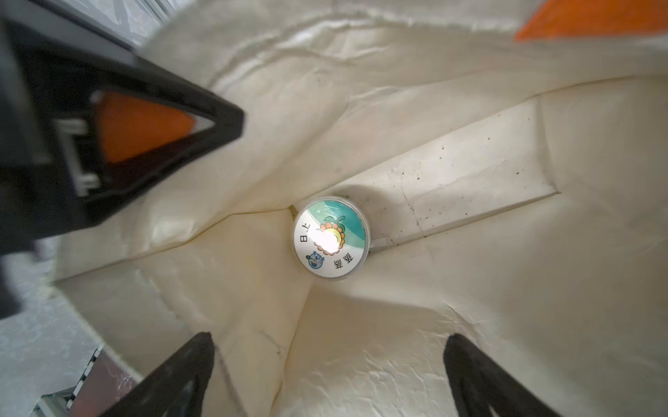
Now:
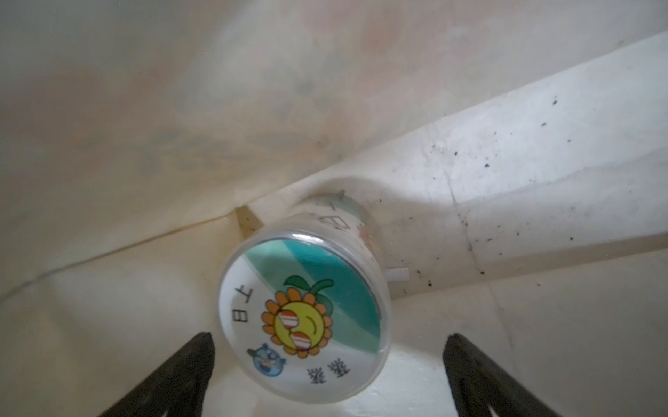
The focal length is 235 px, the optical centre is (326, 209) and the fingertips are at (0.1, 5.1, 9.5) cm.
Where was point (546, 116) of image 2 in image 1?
[440, 154]
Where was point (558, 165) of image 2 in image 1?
[450, 176]
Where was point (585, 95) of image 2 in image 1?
[455, 144]
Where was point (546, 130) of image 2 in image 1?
[442, 160]
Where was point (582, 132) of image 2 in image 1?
[457, 161]
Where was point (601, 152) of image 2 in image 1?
[466, 169]
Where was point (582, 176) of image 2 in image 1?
[461, 181]
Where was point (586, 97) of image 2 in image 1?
[455, 145]
